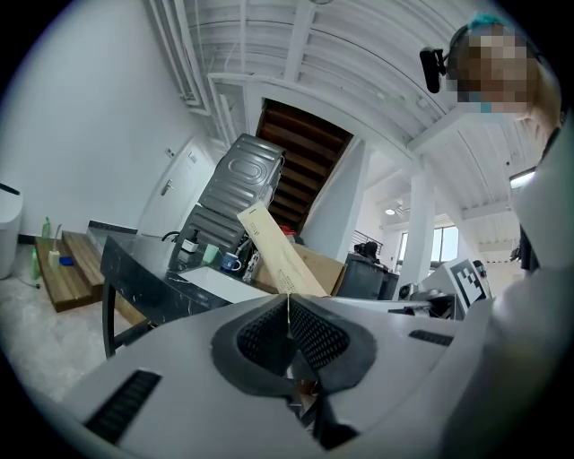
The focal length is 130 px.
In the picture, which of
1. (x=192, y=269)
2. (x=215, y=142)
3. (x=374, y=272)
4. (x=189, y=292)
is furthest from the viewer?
(x=215, y=142)

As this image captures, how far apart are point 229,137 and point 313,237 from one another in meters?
2.352

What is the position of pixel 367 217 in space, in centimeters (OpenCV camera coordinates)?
(192.0, -28.1, 296.6)

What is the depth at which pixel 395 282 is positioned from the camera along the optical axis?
1388 mm

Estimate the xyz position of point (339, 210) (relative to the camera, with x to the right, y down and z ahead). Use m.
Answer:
(0.579, -0.210, 1.437)

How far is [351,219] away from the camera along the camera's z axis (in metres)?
1.166

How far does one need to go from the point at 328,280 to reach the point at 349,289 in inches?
21.70

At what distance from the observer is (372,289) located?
1.221 metres

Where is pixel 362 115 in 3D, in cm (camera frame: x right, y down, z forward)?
(83.1, -125.7, 111.0)

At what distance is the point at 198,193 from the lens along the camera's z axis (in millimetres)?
2914

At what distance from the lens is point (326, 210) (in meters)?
1.851

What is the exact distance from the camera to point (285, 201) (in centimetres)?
246.3

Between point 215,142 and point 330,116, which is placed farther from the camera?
point 215,142

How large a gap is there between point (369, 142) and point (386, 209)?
6.591 feet

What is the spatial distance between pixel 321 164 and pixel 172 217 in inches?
119.24

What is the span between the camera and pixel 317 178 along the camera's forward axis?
209.2cm

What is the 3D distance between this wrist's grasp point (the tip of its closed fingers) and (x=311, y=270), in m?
0.768

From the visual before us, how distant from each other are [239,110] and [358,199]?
2242 mm

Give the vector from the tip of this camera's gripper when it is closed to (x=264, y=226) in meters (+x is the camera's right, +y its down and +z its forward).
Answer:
(-0.042, -0.057, 0.089)

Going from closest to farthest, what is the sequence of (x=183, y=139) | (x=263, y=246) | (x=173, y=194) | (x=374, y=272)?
1. (x=263, y=246)
2. (x=374, y=272)
3. (x=183, y=139)
4. (x=173, y=194)

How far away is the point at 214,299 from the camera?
345 mm

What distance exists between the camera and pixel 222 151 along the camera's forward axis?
2655 mm

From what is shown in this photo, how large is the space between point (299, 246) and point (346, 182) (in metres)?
1.161

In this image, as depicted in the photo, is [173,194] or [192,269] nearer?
[192,269]

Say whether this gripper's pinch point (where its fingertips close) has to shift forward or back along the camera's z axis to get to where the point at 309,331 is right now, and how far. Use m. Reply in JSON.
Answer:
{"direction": "back", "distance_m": 0.033}

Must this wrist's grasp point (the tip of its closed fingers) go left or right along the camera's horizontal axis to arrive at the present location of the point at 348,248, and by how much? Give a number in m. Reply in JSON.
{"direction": "right", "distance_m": 0.532}

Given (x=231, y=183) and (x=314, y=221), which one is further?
(x=314, y=221)
